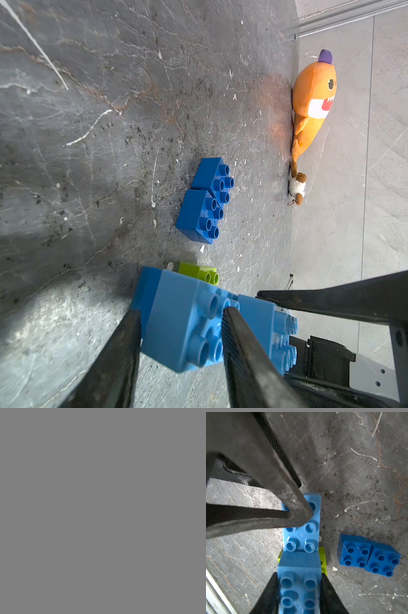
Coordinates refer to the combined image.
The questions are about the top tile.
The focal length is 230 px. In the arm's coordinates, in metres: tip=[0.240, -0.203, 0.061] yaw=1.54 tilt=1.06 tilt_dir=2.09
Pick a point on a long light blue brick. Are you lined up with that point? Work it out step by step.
Long light blue brick: pixel (174, 328)
Spot straight below the gripper: (180, 324)
Error right in the image ≈ -0.006 m
Error up in the image ≈ 0.001 m
Image right, in the arm's axes = (cos(yaw), sin(yaw)) = (cos(1.54), sin(1.54)) = (0.031, 1.000)
Image up, in the arm's axes = (-sin(yaw), cos(yaw)) = (-1.000, 0.031)
Move = error right × image right + error up × image up = -0.006 × (0.031, 1.000) + 0.001 × (-1.000, 0.031) = (-0.001, -0.006) m
Target = tip + move = (0.240, -0.203) + (-0.001, -0.006) = (0.239, -0.209) m
Distance to move = √((-0.001)² + (-0.006)²) = 0.006 m
Lined up (within 0.02 m)? 0.006 < 0.02, so yes
